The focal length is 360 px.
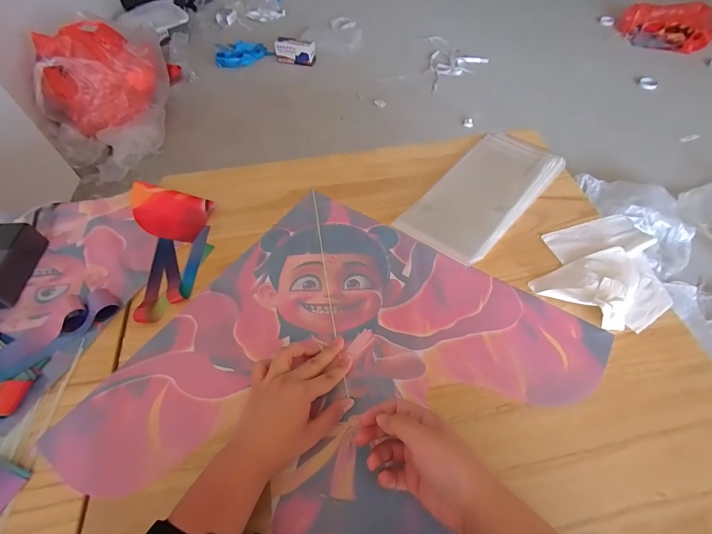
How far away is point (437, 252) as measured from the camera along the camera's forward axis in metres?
0.57

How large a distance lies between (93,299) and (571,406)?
0.67 metres

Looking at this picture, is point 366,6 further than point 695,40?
Yes

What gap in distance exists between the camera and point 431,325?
50.5cm

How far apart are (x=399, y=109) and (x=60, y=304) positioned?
1.52 m

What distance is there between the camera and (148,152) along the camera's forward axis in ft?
5.01

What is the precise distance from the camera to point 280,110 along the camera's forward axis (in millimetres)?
1712

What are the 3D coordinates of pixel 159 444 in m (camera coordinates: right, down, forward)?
(-0.234, 0.211, 0.426)

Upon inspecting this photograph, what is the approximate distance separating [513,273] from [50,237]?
76.6cm

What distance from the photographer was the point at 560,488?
383 mm

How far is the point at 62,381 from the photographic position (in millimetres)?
468

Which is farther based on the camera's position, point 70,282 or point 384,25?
point 384,25

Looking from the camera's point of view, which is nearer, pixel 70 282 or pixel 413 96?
pixel 70 282

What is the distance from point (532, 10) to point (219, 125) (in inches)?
78.11

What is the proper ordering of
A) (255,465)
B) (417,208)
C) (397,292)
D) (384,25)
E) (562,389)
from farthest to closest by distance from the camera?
(384,25)
(417,208)
(397,292)
(562,389)
(255,465)

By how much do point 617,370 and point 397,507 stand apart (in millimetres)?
325

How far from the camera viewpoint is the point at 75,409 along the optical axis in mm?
447

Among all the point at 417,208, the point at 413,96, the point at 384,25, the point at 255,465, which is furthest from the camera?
the point at 384,25

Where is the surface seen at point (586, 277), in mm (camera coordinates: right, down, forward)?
(333, 16, 517)

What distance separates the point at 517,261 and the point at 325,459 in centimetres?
39.7

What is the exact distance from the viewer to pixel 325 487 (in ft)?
1.30

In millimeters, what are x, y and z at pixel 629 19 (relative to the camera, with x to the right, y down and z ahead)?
(1447, -1310, 1887)

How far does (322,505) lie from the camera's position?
38.6cm
